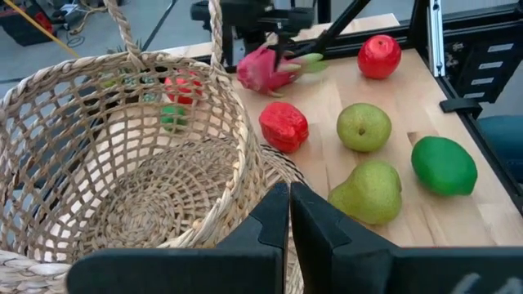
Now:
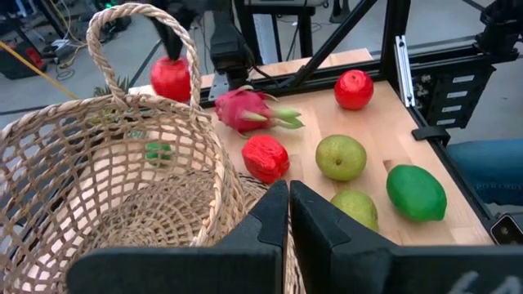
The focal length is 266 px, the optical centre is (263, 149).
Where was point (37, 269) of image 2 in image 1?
[59, 228]
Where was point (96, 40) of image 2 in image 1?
out of view
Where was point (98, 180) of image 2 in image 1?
[114, 144]
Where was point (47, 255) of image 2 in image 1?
[68, 215]
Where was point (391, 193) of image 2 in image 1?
[415, 166]
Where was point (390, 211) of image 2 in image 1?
[414, 183]
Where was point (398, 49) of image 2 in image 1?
[431, 13]
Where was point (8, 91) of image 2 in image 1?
[19, 58]
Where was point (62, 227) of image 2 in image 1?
[80, 189]
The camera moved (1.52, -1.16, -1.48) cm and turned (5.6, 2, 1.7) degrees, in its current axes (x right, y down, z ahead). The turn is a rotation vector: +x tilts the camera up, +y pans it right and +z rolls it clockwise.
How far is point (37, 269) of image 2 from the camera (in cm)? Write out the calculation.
Match in image 1: (59, 228)
Lens distortion: small
Corrected for the turn = (59, 228) rotated by (-5.6, -2, -1.7) degrees = (39, 267)
Parallax in x = 39 − 37 = 2 px, too small to triangulate
Estimated depth ≈ 38.1 cm
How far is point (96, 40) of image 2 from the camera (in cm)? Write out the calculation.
Match in image 1: out of view, so can't triangulate
Estimated depth ≈ 27.3 cm
